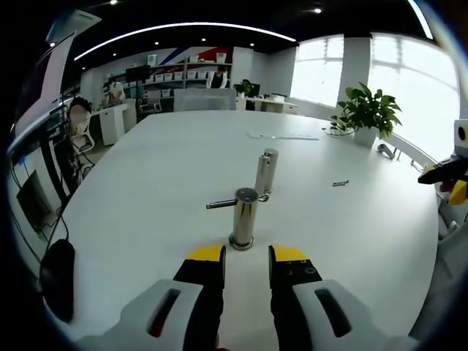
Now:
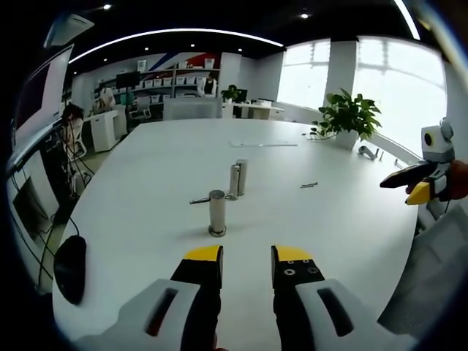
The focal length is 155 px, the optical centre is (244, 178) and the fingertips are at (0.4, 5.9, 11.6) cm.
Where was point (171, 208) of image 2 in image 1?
[179, 210]
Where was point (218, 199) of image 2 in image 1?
[248, 202]
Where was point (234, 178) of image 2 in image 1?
[262, 171]
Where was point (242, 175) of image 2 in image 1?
[271, 168]
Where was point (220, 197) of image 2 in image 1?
[252, 199]
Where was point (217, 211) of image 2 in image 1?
[245, 218]
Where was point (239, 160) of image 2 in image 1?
[268, 150]
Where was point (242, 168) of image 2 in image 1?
[272, 160]
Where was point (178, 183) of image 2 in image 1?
[189, 179]
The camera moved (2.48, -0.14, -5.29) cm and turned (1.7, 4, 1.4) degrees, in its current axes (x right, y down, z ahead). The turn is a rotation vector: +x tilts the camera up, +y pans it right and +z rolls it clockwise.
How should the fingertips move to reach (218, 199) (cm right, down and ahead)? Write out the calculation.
Match in image 1: (248, 202)
Lens distortion: small
Without the rotation = (248, 202) rotated by (-1.7, -4, -1.4) degrees = (238, 207)
Shift in x = 238 - 218 = 20 px
Pixels from centre = 238 - 244 = -6 px
Depth = (focal length * move right - pixels from centre * move ahead) / shift = (155 * 2.48 - (-6) * (-5.29)) / 20 = (384.4 - 31.74) / 20 = 352.66 / 20 = 17.6 cm
Right of the camera = (x - centre x) * depth / focal length = (218 - 244) * 17.6 / 155 = -3.0 cm
Down from the camera = (y - centre y) * depth / focal length = (199 - 178) * 17.6 / 155 = 2.4 cm
Offset = (right, down, depth) - fingertips = (-3.0, 2.4, 17.6) - (0.4, 5.9, 11.6) = (-3.4, -3.5, 6.0) cm
Between the fingers? no
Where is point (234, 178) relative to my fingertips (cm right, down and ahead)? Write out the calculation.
Match in image 1: (262, 171)
Lens distortion: small
Without the rotation = (262, 171) rotated by (-1.7, -4, -1.4) degrees = (251, 175)
Shift in x = 251 - 234 = 17 px
Pixels from centre = 251 - 244 = 7 px
Depth = (focal length * move right - pixels from centre * move ahead) / shift = (155 * 2.48 - 7 * (-5.29)) / 17 = (384.4 - (-37.03)) / 17 = 421.43 / 17 = 24.8 cm
Right of the camera = (x - centre x) * depth / focal length = (234 - 244) * 24.8 / 155 = -1.6 cm
Down from the camera = (y - centre y) * depth / focal length = (178 - 178) * 24.8 / 155 = 0.0 cm
Offset = (right, down, depth) - fingertips = (-1.6, 0.0, 24.8) - (0.4, 5.9, 11.6) = (-2.0, -5.9, 13.2) cm
Between the fingers? no
